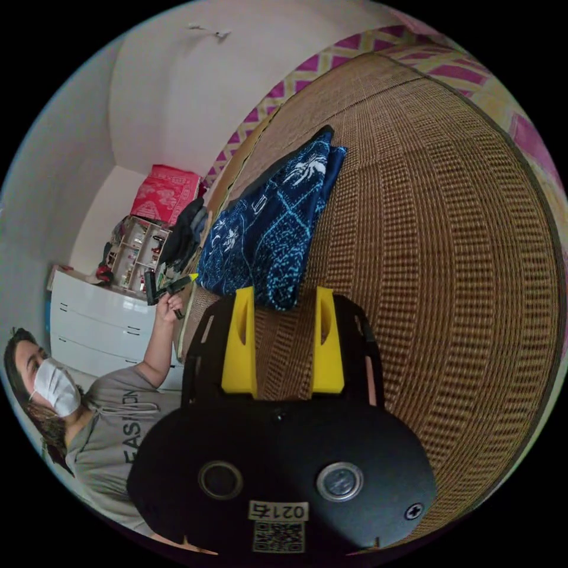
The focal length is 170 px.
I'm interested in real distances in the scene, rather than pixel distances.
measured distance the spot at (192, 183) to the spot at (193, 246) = 261.6 centimetres
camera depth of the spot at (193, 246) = 83.1 centimetres
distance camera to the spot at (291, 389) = 19.1 centimetres
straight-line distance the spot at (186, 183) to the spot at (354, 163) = 337.1 centimetres
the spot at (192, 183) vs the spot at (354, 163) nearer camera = the spot at (354, 163)
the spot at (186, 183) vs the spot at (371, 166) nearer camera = the spot at (371, 166)
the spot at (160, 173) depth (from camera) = 211.3 centimetres
